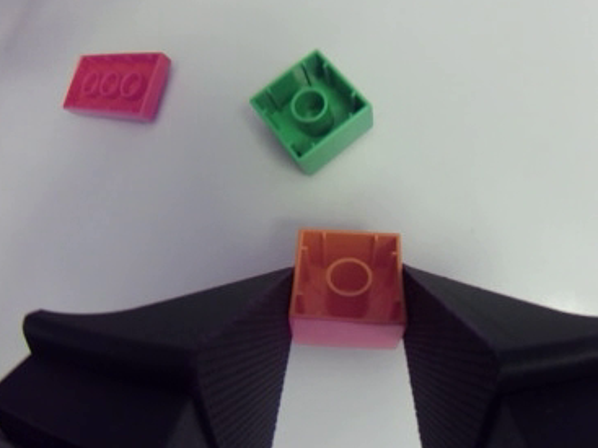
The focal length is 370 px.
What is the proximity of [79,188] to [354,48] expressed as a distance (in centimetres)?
15.5

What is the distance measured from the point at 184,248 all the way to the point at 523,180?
0.461ft

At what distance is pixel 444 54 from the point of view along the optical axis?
0.449 ft

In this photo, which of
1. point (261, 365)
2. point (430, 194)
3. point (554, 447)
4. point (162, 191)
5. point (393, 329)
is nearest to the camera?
point (554, 447)

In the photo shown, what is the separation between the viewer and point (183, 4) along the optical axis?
0.17 meters

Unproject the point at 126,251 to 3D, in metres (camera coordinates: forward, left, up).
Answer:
(0.160, 0.081, -0.015)

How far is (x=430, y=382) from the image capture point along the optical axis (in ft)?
0.24

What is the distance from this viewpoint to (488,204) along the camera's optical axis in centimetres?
12.7

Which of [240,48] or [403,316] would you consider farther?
[240,48]

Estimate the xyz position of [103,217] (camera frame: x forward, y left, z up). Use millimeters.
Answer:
(165, 97, 1)

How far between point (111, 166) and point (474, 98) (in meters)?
0.17

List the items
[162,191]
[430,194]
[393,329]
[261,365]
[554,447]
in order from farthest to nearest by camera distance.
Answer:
[162,191], [430,194], [393,329], [261,365], [554,447]

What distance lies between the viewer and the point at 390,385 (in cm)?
12.8

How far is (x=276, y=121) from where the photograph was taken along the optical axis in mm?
140

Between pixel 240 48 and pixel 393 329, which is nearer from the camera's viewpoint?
pixel 393 329

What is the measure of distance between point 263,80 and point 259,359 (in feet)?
0.39

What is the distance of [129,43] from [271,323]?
17.8 cm

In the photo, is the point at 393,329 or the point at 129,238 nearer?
the point at 393,329

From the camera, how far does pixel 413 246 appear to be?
13.2 centimetres

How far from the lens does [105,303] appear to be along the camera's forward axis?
16.0 cm

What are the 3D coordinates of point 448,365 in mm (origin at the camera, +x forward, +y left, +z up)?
(62, -27, -27)

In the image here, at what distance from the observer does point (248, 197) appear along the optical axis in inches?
5.86

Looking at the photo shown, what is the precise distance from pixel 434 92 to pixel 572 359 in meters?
0.12
